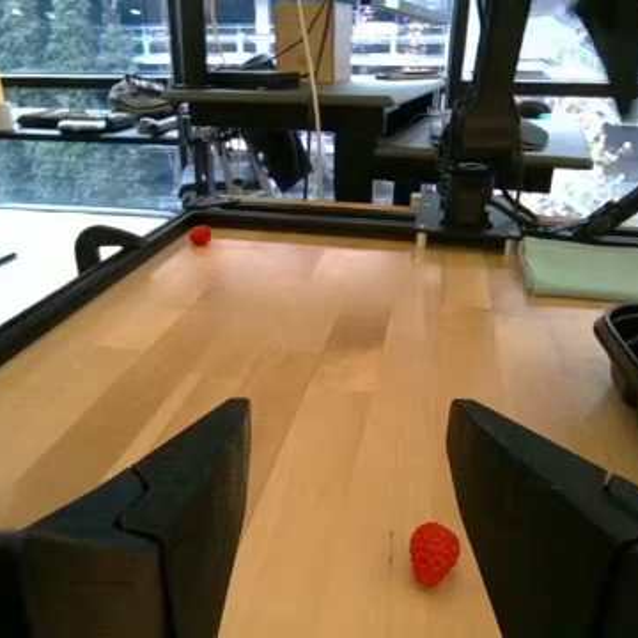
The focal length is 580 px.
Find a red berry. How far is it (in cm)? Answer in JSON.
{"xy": [435, 548], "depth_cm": 28.2}
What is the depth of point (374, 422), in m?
0.405
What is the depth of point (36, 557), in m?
0.036
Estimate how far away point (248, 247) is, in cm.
75.6
